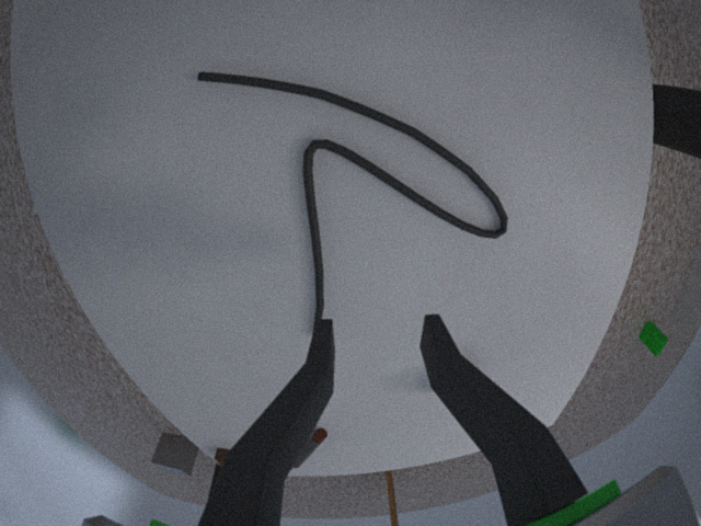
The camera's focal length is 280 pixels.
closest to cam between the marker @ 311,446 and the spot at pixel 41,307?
The marker @ 311,446.
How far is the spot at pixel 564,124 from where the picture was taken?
14.0 cm.
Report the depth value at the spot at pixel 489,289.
20.1 cm.
